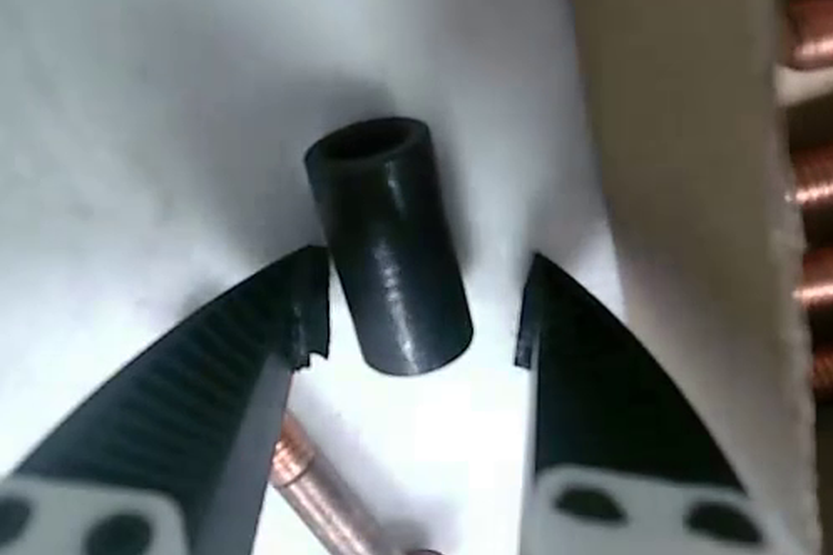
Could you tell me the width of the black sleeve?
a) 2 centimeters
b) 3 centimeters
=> a
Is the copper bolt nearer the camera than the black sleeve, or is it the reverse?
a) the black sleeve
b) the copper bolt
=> a
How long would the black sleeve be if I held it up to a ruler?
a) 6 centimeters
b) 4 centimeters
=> b
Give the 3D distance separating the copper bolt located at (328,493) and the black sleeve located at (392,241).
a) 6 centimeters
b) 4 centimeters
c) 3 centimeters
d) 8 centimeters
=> a
